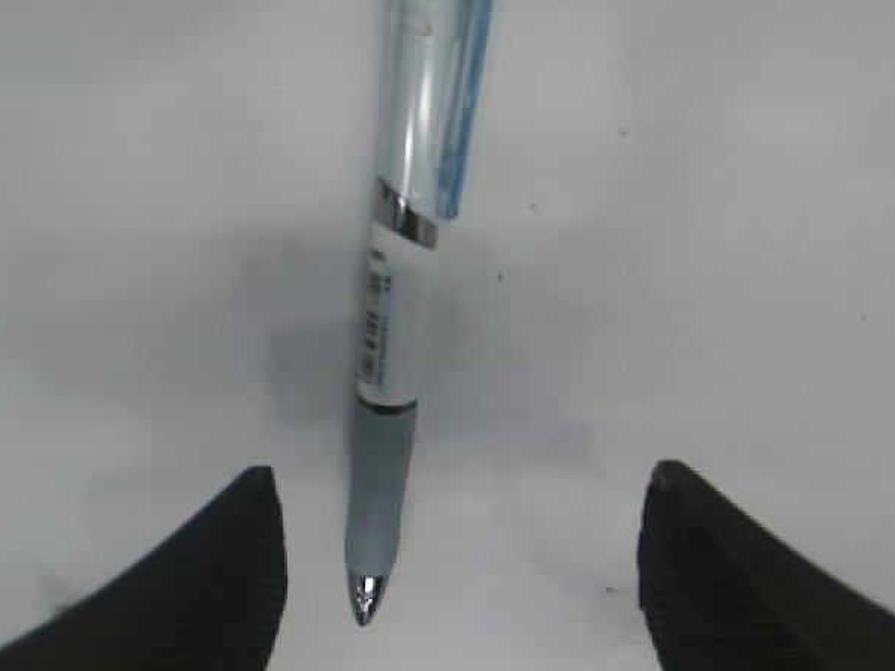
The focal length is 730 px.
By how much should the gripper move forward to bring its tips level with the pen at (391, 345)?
Approx. 2.4 centimeters.
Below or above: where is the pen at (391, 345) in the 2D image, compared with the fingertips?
Above.
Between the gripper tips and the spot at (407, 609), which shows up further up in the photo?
The gripper tips.
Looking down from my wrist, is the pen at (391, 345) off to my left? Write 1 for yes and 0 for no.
1
